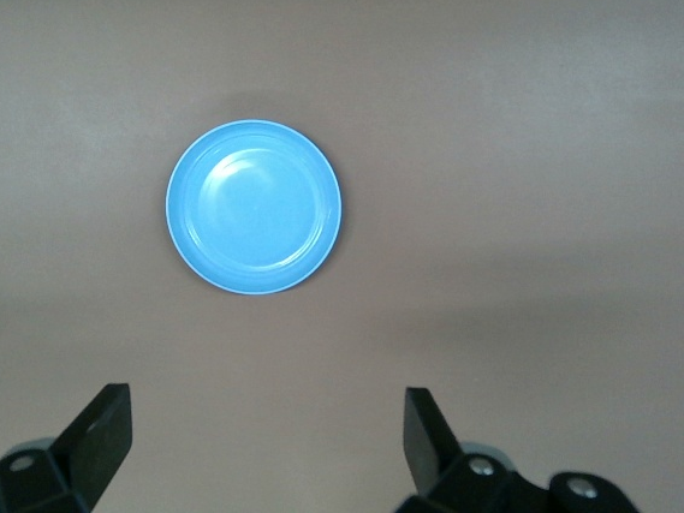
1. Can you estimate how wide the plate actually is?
201 mm
